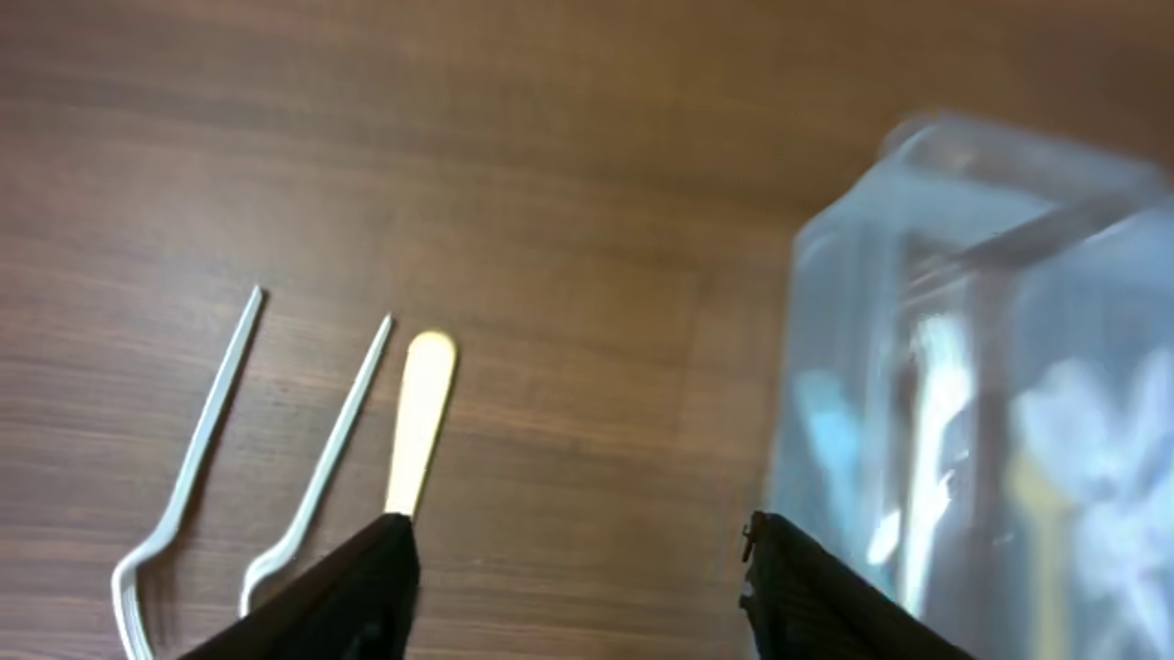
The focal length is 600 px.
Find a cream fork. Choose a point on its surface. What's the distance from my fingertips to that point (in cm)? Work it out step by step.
Where the fingertips would meet: pixel (583, 542), depth ~ 9.5 cm
Cream fork: pixel (420, 422), depth ~ 28.6 cm
Ahead = object depth - fingertip depth = 28.6 - 9.5 = 19.1 cm
Right of the fingertips ~ -8.0 cm
Down from the fingertips ~ 1.0 cm
Straight-line distance = sqrt(ahead**2 + right**2 + down**2) = sqrt(19.1**2 + (-8.0)**2 + 1.0**2) = 20.7 cm
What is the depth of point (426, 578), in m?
0.28
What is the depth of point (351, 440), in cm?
28.2
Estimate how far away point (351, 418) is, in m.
0.28
